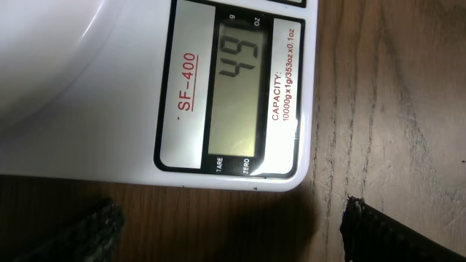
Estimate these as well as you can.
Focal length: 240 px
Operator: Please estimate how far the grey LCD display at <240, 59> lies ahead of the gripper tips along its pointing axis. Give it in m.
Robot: 0.030
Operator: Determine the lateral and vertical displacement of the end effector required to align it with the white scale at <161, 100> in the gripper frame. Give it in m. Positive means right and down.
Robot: (-0.027, -0.043)
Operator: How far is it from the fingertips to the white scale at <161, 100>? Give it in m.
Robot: 0.053
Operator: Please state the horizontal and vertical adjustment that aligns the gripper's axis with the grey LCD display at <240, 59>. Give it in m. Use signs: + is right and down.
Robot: (+0.003, -0.056)
